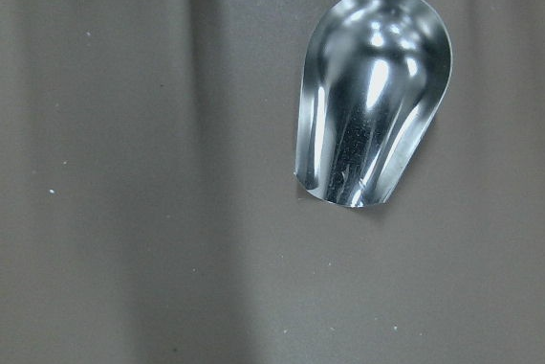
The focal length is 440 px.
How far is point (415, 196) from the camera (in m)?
0.332
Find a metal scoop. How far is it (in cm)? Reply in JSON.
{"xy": [379, 57], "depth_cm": 30.1}
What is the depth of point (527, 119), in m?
0.332
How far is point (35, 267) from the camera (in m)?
0.327
